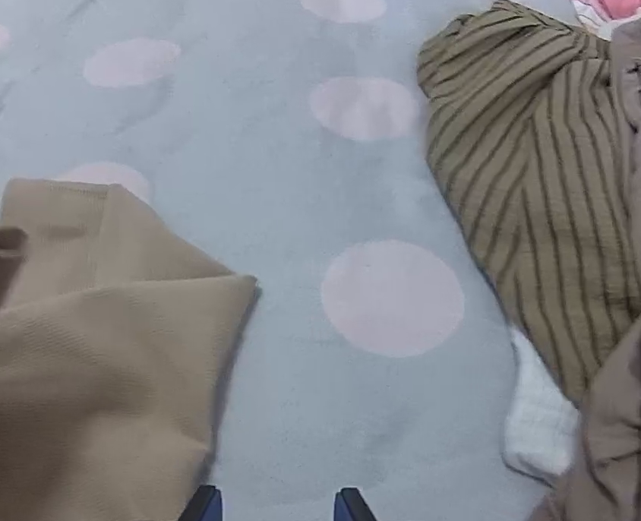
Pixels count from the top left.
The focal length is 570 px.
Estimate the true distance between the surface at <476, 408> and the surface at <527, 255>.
8.3 cm

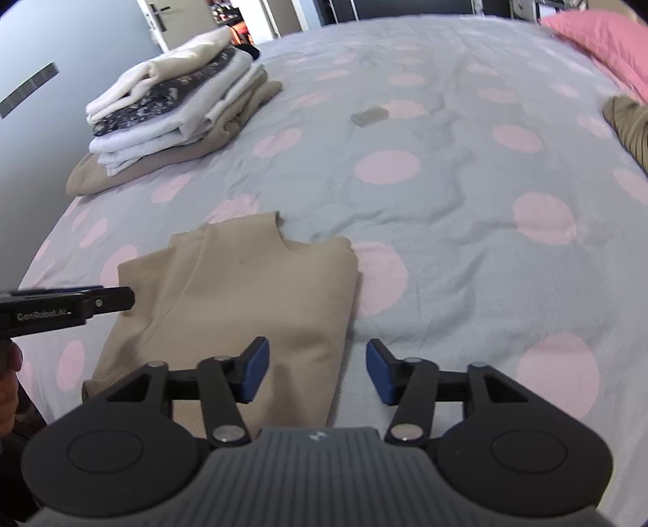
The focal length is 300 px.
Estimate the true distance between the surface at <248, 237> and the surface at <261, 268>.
3.8 cm

